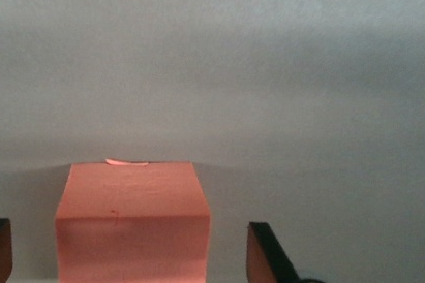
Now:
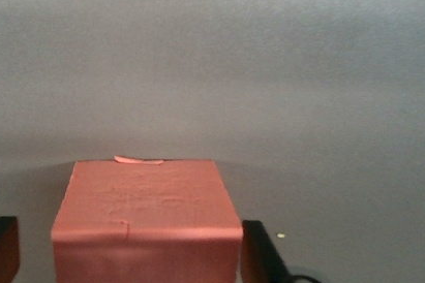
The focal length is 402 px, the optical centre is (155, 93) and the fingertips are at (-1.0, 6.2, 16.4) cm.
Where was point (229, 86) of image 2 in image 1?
[204, 98]
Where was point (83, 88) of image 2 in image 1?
[79, 100]
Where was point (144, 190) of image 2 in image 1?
[131, 186]
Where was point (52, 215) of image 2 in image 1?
[52, 208]
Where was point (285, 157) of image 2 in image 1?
[254, 159]
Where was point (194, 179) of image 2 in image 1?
[174, 177]
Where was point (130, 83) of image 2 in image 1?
[120, 96]
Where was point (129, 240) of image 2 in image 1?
[117, 225]
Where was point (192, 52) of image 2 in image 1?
[173, 69]
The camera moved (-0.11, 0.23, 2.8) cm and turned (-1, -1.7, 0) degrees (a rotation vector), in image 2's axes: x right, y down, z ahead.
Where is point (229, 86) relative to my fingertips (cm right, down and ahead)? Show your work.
Match in image 1: (204, 98)
Lens distortion: small
Without the rotation = (204, 98) rotated by (1, 1.7, 0) degrees = (216, 91)
Parallax in x = 216 - 229 = -13 px
Pixels from centre = 216 - 155 = 61 px
Depth = (focal length * move right - pixels from centre * move ahead) / parallax = (402 * (-0.11) - 61 * 2.8) / (-13) = (-44.22 - 170.8) / (-13) = -215.02 / (-13) = 16.5 cm
Right of the camera = (x - centre x) * depth / focal length = (229 - 155) * 16.5 / 402 = 3.0 cm
Down from the camera = (y - centre y) * depth / focal length = (86 - 93) * 16.5 / 402 = -0.3 cm
Offset = (right, down, depth) - fingertips = (3.0, -0.3, 16.5) - (-1.0, 6.2, 16.4) = (4.0, -6.5, 0.1) cm
Would closing now pinch that exact spot? no
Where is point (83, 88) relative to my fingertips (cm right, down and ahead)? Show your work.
Match in image 1: (79, 100)
Lens distortion: small
Without the rotation = (79, 100) rotated by (1, 1.7, 0) degrees = (91, 93)
Parallax in x = 91 - 83 = 8 px, too small to triangulate
Depth ≈ 17.0 cm
Right of the camera = (x - centre x) * depth / focal length = (83 - 155) * 17.0 / 402 = -3.0 cm
Down from the camera = (y - centre y) * depth / focal length = (88 - 93) * 17.0 / 402 = -0.2 cm
Offset = (right, down, depth) - fingertips = (-3.0, -0.2, 17.0) - (-1.0, 6.2, 16.4) = (-2.0, -6.4, 0.6) cm
Would closing now pinch that exact spot? no
